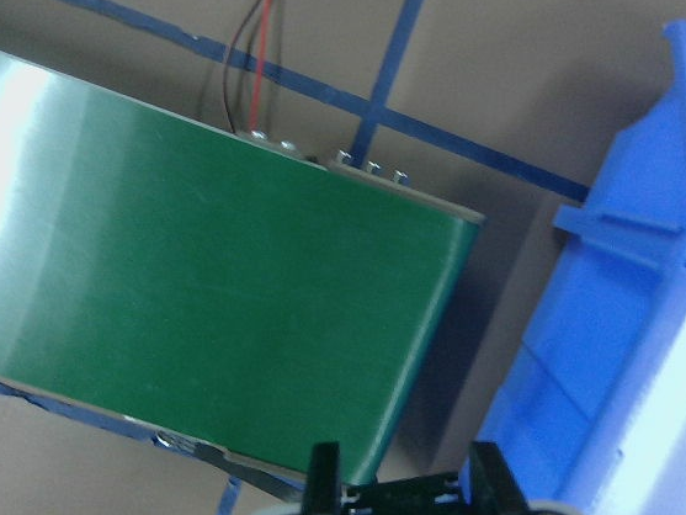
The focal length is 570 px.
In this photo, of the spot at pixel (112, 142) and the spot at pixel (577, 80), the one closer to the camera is the spot at pixel (112, 142).
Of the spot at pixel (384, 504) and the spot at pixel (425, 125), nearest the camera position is the spot at pixel (384, 504).
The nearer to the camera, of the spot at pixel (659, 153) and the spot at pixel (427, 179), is the spot at pixel (659, 153).
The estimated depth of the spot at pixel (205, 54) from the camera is 32.4 cm.
